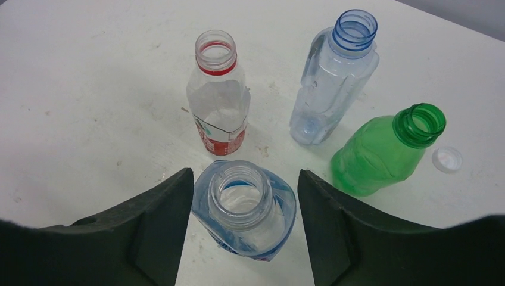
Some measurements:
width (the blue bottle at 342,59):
2 inches.
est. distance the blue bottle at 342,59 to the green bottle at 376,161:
4 inches.
